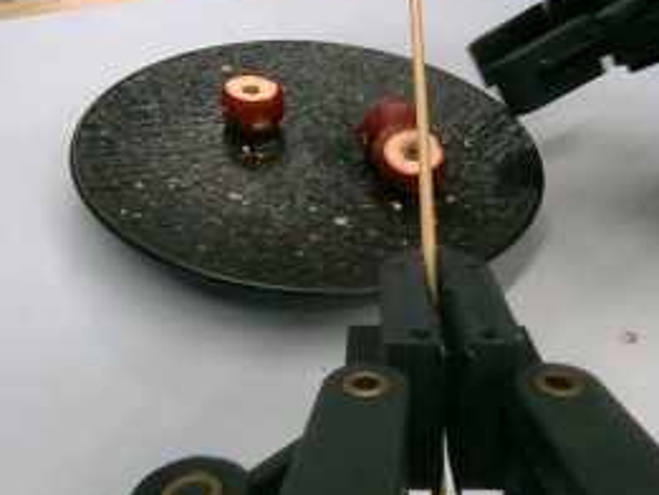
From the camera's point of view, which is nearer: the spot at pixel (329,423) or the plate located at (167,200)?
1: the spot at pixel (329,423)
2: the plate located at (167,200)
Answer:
1: the spot at pixel (329,423)
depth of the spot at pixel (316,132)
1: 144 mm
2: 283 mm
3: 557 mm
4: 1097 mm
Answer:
2: 283 mm
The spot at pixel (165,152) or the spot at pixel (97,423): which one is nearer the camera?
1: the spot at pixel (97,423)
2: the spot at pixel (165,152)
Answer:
1: the spot at pixel (97,423)
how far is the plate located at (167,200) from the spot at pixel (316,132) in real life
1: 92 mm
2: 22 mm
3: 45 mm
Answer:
1: 92 mm
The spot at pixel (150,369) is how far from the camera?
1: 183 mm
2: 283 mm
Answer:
1: 183 mm
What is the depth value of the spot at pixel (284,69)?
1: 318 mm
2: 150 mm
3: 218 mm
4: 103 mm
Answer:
1: 318 mm
